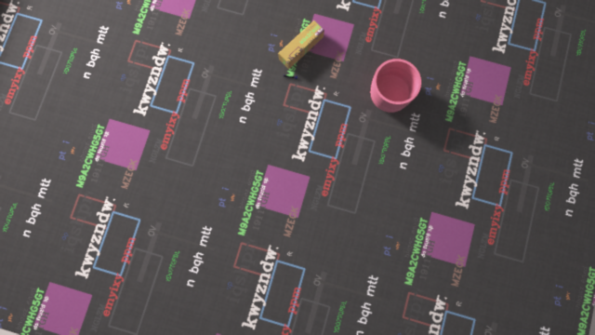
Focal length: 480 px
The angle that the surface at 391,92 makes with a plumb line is 90 deg.
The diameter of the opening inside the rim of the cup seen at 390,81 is 6 cm.
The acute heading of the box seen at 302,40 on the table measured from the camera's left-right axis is 44 deg.
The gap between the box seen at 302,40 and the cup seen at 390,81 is 10 cm.
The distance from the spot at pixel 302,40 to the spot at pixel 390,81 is 14 cm.
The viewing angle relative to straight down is 9 deg.
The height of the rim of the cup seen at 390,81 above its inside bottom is 5 cm.
